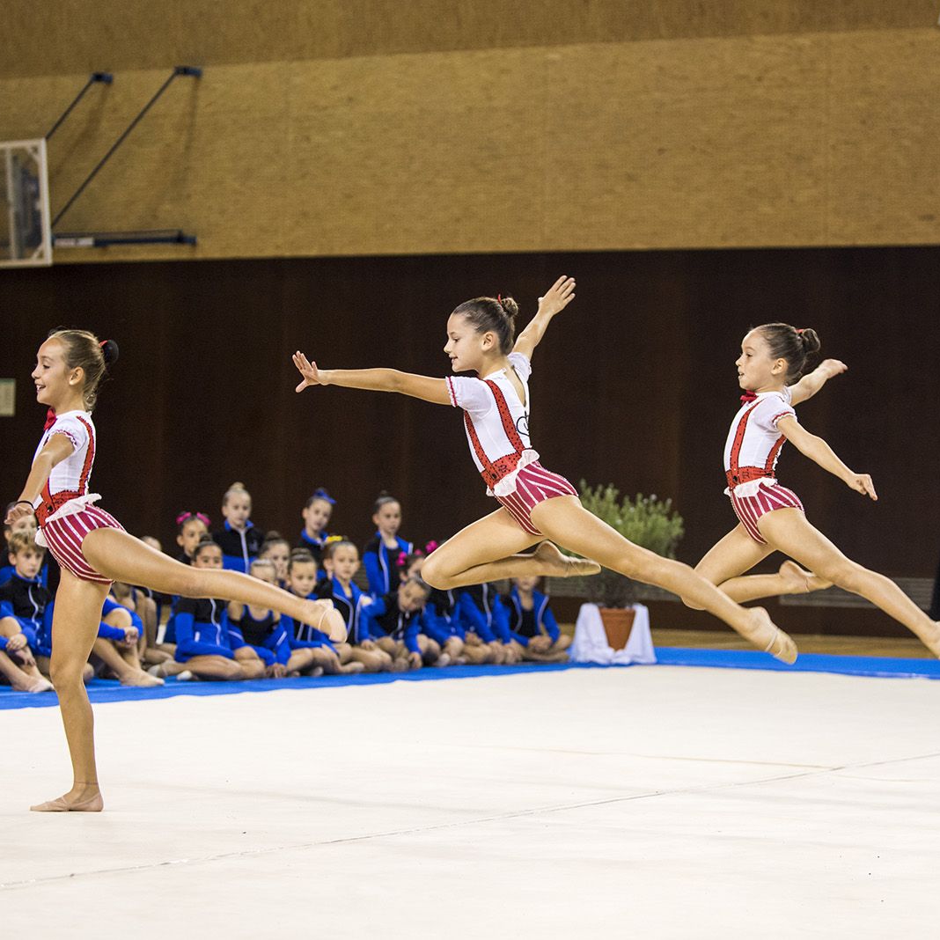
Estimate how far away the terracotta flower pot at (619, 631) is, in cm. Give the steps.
Endpoints: (617, 607), (617, 651)
Actual size ~ 33.8 cm
Size in pixels = 651 - 607 = 44 px
Focal length ~ 1740 px
Distance = focal length * actual size / size in pixels = 1740 * 33.8 / 44 = 1336.6 cm
